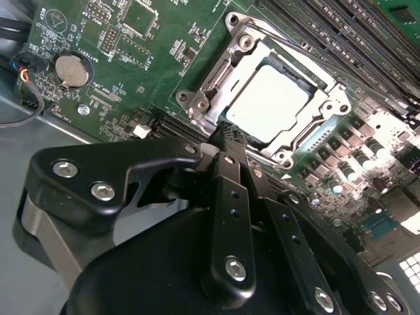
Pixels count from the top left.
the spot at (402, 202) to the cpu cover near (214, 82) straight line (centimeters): 17
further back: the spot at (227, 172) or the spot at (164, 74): spot at (164, 74)
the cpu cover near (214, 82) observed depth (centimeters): 16
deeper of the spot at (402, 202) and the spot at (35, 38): spot at (402, 202)
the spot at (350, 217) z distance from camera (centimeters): 23
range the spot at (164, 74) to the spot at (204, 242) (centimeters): 12
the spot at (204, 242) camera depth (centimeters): 7
